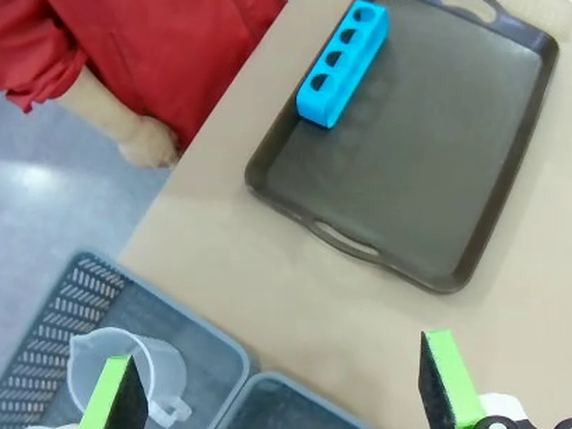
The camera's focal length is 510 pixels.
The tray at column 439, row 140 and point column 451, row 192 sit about 68 mm from each other.
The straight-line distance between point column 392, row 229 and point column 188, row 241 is 245 mm.
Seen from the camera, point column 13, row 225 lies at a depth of 1701 mm.
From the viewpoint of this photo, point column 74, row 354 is 462 mm away.
